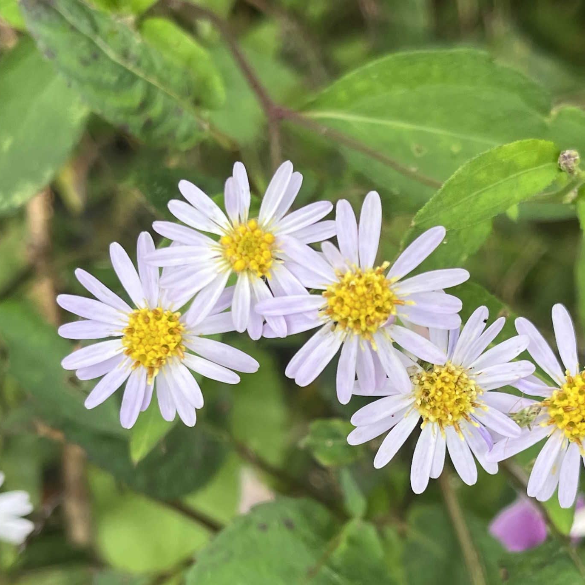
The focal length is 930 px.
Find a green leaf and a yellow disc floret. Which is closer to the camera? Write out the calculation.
Green leaf: at (430, 112), depth ≈ 13.5 cm
Yellow disc floret: at (361, 300), depth ≈ 11.4 cm
Comparison: 11.4 < 13.5
Closer: yellow disc floret
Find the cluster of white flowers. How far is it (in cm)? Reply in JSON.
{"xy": [364, 336], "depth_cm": 11.6}
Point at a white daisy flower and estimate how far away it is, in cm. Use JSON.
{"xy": [365, 304], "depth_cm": 11.4}
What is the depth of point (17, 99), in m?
0.147
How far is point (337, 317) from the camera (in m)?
0.114
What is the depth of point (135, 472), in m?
0.149
